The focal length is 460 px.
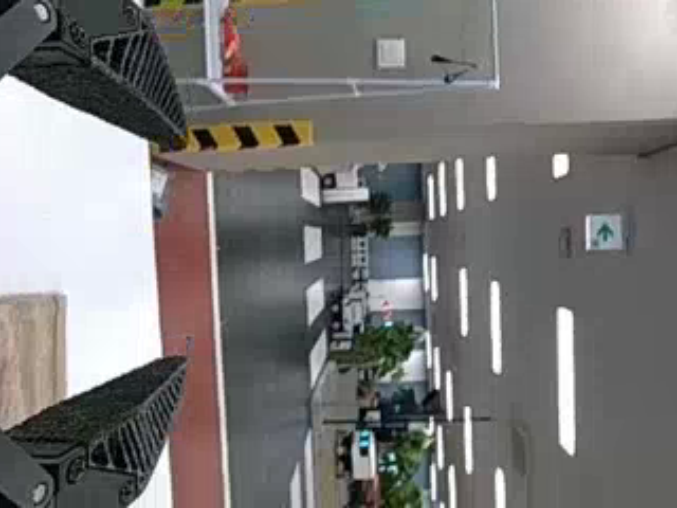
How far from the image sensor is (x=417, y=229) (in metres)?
10.466

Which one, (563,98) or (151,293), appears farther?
(563,98)

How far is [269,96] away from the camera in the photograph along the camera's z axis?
201.1 centimetres

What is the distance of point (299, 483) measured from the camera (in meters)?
5.434

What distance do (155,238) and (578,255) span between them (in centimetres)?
312.8

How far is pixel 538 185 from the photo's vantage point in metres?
4.442

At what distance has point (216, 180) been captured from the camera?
3.217 meters

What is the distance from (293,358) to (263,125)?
3893mm

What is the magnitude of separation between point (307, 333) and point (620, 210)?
4.640 m

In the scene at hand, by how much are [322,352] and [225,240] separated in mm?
5074

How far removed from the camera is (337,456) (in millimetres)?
8270

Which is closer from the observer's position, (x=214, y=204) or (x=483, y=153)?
(x=483, y=153)

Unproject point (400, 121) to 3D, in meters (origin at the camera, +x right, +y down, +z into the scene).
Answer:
(0.277, -0.580, 1.997)

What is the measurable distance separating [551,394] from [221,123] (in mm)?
3941

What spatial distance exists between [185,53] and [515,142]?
164.4 cm

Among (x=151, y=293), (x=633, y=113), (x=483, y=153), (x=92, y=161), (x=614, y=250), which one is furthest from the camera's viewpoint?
(x=614, y=250)

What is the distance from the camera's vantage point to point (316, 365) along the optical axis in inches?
286.62

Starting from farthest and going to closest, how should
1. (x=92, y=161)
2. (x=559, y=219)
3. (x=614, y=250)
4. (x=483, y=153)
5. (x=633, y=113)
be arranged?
(x=559, y=219), (x=614, y=250), (x=483, y=153), (x=633, y=113), (x=92, y=161)

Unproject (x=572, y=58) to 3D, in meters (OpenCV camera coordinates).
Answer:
(1.014, -0.848, 1.912)

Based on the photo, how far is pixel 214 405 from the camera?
299.5cm

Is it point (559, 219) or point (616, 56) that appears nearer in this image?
point (616, 56)

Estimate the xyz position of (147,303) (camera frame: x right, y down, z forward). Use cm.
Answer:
(-22.2, 5.8, 54.6)

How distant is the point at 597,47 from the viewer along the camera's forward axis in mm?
1900
